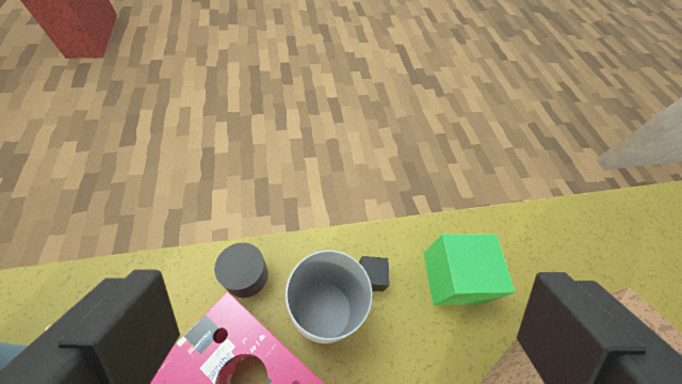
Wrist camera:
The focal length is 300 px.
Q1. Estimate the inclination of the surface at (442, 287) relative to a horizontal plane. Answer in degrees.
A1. 90

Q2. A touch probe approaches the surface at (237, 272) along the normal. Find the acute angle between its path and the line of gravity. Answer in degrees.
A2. 0

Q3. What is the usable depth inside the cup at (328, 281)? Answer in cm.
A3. 8.5

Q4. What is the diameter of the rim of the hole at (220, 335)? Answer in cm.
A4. 1.1

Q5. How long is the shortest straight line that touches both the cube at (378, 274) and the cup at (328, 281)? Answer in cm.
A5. 1.1

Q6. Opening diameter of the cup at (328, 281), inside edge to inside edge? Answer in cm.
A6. 6.1

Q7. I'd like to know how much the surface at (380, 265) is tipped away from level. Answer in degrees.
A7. 0

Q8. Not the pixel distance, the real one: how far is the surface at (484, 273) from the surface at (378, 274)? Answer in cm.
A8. 9.7

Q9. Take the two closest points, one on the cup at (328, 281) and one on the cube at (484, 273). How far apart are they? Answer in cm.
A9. 8.3

